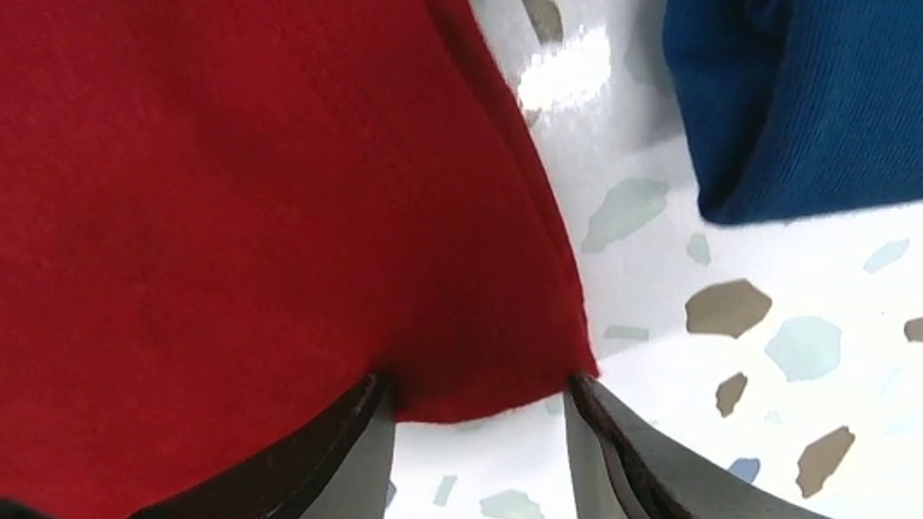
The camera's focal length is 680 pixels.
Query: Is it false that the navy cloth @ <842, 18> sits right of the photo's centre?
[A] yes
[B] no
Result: [B]
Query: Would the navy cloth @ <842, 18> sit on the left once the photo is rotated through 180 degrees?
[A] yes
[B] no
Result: [A]
